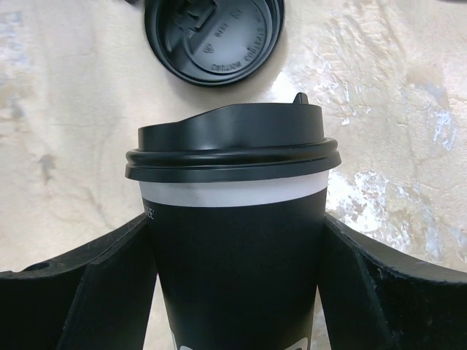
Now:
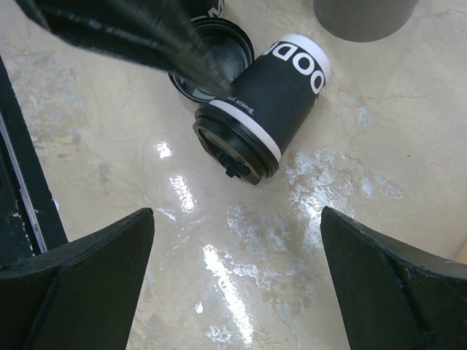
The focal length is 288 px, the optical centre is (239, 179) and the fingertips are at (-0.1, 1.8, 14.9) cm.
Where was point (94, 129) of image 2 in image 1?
[41, 103]
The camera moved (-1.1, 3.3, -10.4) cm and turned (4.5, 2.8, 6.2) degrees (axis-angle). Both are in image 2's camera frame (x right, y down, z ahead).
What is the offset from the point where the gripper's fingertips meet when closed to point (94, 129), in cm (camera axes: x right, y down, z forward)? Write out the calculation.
Same point in image 1: (41, 103)
Lens distortion: small
Without the rotation = (41, 103) rotated by (-4.5, -2.8, -6.2) degrees = (17, 147)
Parallax in x = 17 - 94 = -77 px
Pixels from centre = 17 - 239 = -222 px
Depth = (focal length * move right - pixels from centre * move ahead) / parallax = (288 * (-1.1) - (-222) * (-10.4)) / (-77) = (-316.8 - 2308.8) / (-77) = -2625.6 / (-77) = 34.1 cm
Right of the camera: about -17.3 cm
Down from the camera: about -6.0 cm
Offset = (right, down, depth) - fingertips = (-17.3, -6.0, 34.1) - (-0.1, 1.8, 14.9) = (-17.2, -7.8, 19.2) cm
Would the fingertips close on that exact spot? no
